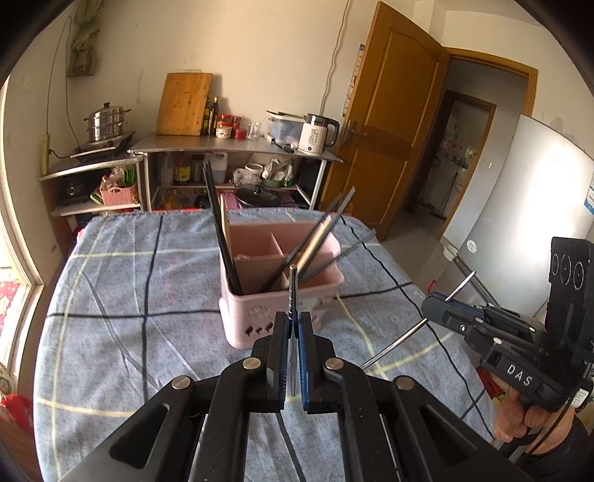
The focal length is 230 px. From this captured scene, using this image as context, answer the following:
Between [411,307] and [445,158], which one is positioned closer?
[411,307]

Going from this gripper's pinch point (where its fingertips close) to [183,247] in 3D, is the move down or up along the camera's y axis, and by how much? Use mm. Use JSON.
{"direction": "up", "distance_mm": 59}

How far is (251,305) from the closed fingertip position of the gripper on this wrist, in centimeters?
12.5

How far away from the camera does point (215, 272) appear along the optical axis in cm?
38.8

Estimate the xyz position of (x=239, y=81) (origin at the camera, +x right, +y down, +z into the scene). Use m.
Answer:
(-0.358, -1.169, 1.124)

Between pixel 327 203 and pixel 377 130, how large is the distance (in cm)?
64.5

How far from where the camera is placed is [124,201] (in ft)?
3.132

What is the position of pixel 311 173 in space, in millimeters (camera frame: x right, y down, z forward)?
(116, -588, 1480)

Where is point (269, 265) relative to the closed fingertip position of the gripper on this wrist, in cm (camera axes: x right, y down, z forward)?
(-3.0, -2.8, 14.7)

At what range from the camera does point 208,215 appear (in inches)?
20.59

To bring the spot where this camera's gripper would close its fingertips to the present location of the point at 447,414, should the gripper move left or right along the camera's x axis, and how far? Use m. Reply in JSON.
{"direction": "right", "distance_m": 0.048}

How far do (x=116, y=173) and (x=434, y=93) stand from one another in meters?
2.229

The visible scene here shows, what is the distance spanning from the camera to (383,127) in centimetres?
128.7

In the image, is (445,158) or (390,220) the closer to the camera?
(390,220)

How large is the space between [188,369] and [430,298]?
28.2cm

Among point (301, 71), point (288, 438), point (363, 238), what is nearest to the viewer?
point (288, 438)

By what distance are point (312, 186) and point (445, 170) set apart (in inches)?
113.55

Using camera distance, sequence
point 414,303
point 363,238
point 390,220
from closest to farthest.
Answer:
1. point 414,303
2. point 363,238
3. point 390,220

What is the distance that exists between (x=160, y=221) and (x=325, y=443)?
0.534m

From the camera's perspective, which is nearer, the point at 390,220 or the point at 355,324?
the point at 355,324

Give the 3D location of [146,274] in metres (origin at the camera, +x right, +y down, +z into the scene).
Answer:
(-0.262, 0.027, 0.342)

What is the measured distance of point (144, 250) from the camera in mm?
388

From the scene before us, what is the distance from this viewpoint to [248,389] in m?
0.070

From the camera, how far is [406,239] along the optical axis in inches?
91.61

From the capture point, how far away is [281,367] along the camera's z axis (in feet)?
0.261

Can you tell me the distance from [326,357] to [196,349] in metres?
0.252

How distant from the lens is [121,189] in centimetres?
90.6
